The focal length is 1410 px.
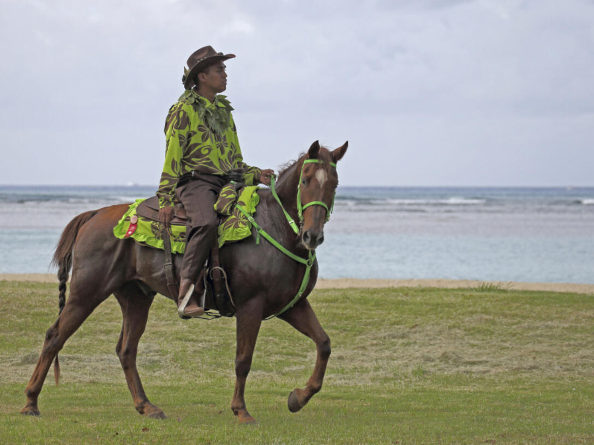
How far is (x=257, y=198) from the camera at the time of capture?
43.2 feet

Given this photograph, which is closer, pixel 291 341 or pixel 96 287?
pixel 96 287

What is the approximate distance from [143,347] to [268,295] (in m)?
9.25

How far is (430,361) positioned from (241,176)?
7759mm

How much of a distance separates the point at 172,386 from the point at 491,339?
7.15 m

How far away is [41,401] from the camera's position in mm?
15332

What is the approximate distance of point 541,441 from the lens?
11654 millimetres

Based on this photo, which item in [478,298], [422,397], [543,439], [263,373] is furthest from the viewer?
[478,298]

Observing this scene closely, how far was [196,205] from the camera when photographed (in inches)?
506

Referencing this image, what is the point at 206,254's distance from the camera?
1267 centimetres

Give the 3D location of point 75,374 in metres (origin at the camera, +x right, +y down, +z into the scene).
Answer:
(-2.88, 1.98, 18.38)

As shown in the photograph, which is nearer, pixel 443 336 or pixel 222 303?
pixel 222 303

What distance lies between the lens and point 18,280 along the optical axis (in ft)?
114

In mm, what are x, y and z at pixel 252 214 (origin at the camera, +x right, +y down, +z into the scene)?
(-408, -70, 12911)

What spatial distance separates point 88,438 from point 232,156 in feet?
12.1

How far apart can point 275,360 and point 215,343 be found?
1.66 m

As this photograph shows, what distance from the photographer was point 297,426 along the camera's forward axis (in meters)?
12.9

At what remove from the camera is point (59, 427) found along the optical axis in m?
12.1

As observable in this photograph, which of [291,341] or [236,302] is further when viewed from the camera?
[291,341]

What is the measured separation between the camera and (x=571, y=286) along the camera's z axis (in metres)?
37.5

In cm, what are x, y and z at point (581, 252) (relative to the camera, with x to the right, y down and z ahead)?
(1169, 123, 5831)

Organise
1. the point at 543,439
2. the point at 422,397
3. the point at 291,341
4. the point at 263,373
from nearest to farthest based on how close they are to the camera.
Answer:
the point at 543,439, the point at 422,397, the point at 263,373, the point at 291,341

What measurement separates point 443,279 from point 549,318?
1347 cm
